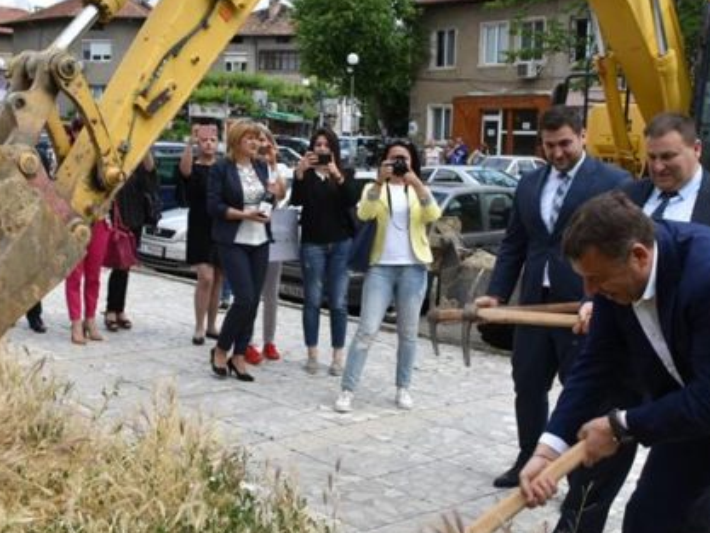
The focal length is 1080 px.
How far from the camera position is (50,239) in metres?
4.32

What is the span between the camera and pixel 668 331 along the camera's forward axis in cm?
322

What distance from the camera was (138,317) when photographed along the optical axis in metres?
10.4

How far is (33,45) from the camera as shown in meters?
69.9

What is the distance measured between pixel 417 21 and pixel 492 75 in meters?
5.09

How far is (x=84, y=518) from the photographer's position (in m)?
4.10

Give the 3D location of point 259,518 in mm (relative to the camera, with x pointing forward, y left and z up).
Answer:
(4192, 369, -971)

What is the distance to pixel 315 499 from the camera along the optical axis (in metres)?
5.38

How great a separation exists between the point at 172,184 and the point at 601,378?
536 inches

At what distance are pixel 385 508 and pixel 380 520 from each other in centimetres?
18

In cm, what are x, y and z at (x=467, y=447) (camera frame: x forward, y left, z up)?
(652, -67, -108)

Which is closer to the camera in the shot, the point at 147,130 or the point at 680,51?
the point at 147,130

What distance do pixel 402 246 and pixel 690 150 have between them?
301cm

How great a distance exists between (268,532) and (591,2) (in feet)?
20.2

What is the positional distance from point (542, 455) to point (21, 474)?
2357mm

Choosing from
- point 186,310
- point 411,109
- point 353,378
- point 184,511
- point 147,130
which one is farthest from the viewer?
point 411,109

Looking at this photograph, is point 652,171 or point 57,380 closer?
point 652,171

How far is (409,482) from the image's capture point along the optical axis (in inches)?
227

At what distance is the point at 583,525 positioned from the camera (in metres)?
4.85

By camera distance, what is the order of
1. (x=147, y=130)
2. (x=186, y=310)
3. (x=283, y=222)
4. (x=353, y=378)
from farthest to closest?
(x=186, y=310)
(x=283, y=222)
(x=353, y=378)
(x=147, y=130)

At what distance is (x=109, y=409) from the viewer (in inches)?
273

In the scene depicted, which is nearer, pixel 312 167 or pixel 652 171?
pixel 652 171

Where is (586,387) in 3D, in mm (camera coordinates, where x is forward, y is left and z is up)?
(3655, -773, -404)
